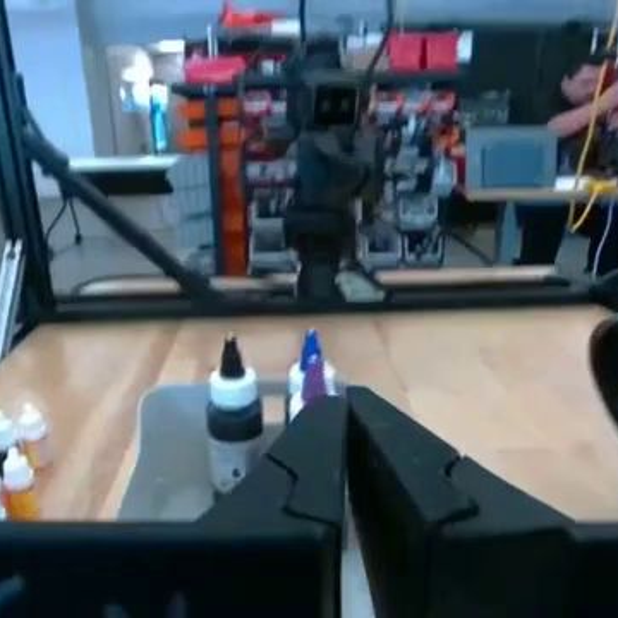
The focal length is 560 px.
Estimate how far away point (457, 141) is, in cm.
215.7
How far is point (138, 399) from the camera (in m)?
0.514
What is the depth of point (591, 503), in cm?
36.3
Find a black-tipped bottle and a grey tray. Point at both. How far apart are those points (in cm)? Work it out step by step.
Black-tipped bottle: pixel (236, 411), depth: about 32.7 cm
Grey tray: pixel (167, 496), depth: about 35.4 cm
Offset in the image plane: about 7.5 cm
Depth offset = 35.4 - 32.7 = 2.7 cm
Total distance = sqrt(offset in the image plane^2 + depth offset^2) = sqrt(7.5^2 + 2.7^2) = 8.0 cm
